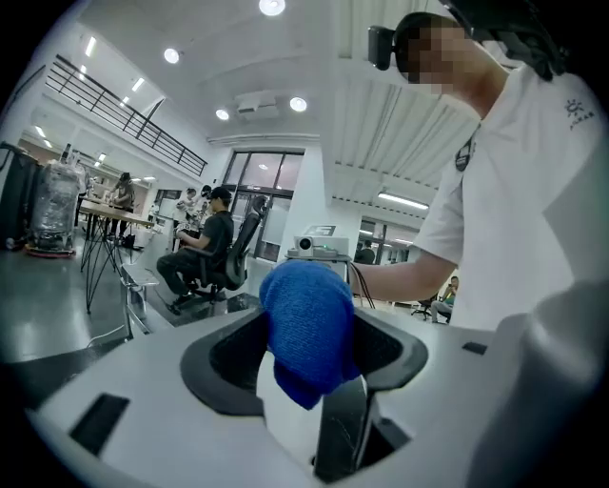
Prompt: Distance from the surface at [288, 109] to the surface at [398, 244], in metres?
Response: 6.151 m

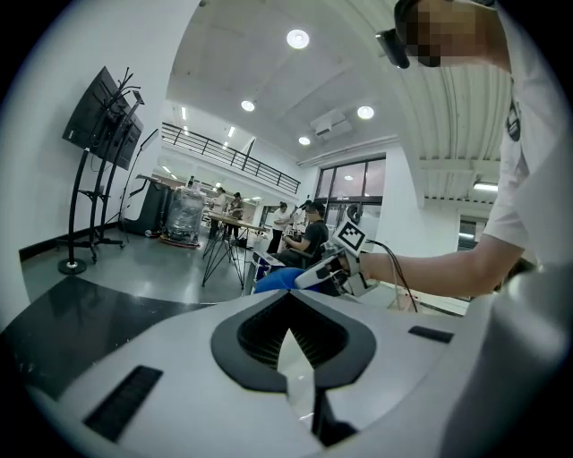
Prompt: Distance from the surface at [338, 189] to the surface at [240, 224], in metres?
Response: 5.568 m

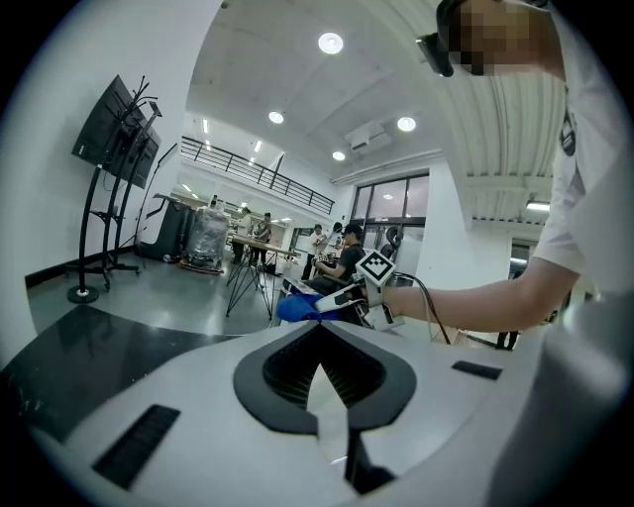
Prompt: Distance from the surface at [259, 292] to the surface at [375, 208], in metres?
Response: 5.536 m

